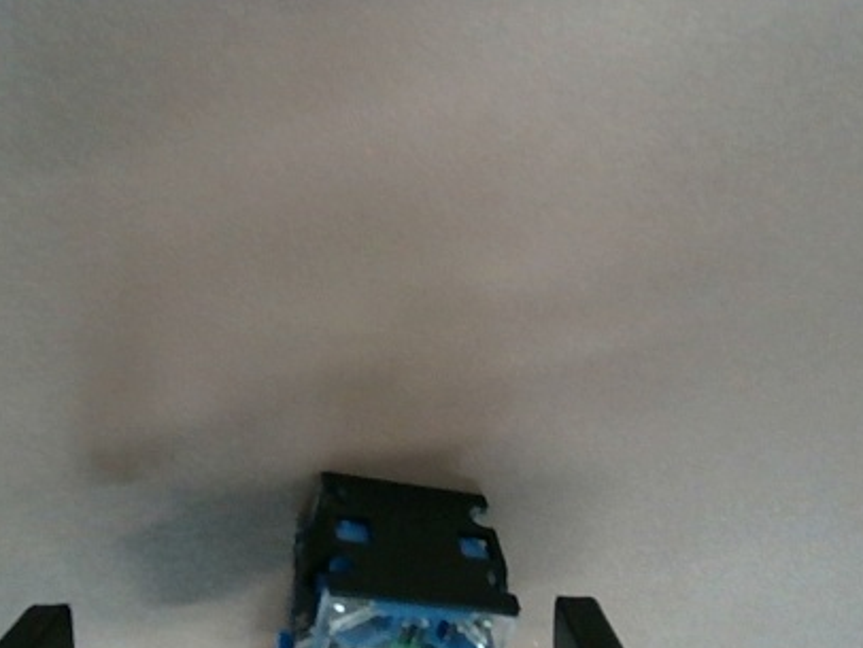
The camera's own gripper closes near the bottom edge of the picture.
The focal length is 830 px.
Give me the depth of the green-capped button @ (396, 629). 13.5 centimetres
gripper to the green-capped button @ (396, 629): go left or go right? right
